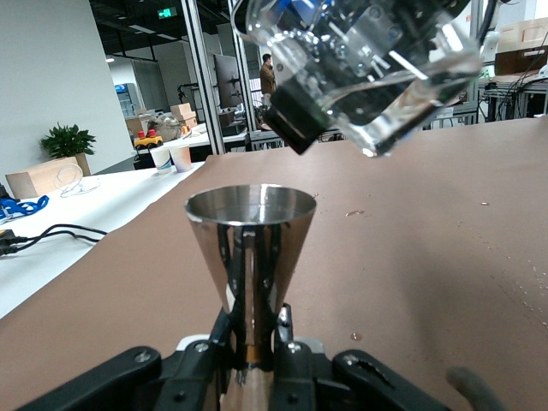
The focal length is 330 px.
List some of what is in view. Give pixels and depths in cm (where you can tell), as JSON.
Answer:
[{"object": "metal cup", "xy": [250, 244], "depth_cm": 9.7}, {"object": "glass", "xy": [381, 90]}]

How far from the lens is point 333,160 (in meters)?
0.943

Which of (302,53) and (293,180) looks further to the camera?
(293,180)

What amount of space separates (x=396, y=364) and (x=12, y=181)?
1355 mm

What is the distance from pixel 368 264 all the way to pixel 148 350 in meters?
0.340

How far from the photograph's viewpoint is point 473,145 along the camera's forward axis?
2.866ft

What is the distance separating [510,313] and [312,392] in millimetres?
297

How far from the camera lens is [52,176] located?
1.181 metres

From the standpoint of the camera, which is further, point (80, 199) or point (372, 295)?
point (80, 199)

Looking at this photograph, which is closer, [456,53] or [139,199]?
[456,53]

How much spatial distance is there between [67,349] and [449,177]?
687 mm

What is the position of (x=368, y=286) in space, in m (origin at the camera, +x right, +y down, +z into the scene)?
(0.103, 0.087, 0.372)

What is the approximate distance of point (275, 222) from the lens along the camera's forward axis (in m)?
0.095

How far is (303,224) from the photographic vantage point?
10.3 cm

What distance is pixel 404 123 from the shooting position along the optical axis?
0.180 meters

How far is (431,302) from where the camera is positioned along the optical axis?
331 millimetres

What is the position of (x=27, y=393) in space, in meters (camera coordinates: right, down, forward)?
(-0.224, 0.166, 0.297)

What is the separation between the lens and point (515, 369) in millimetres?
248
